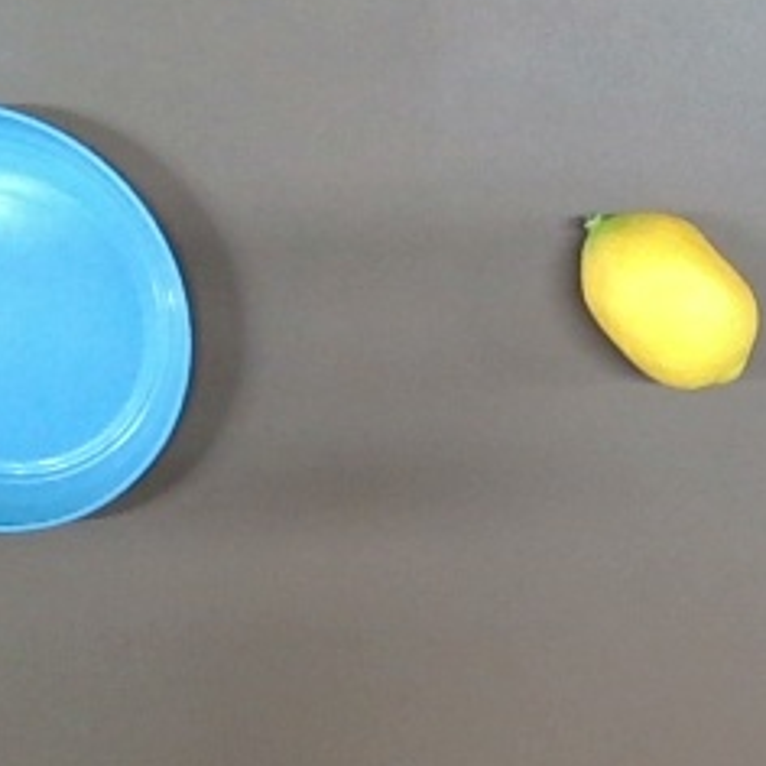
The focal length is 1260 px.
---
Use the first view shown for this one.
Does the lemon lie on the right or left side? Right.
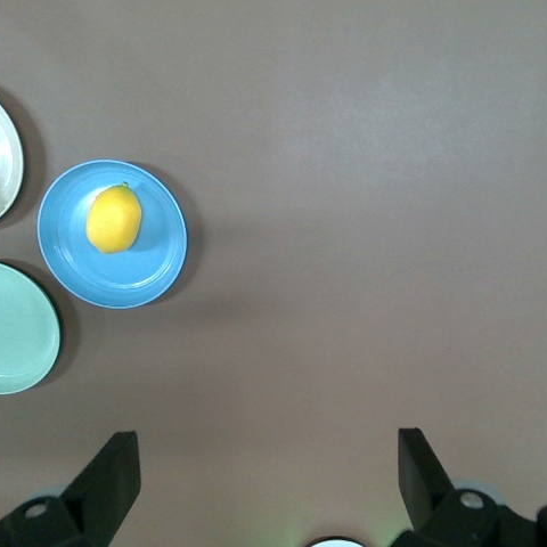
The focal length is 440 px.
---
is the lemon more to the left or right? Left.
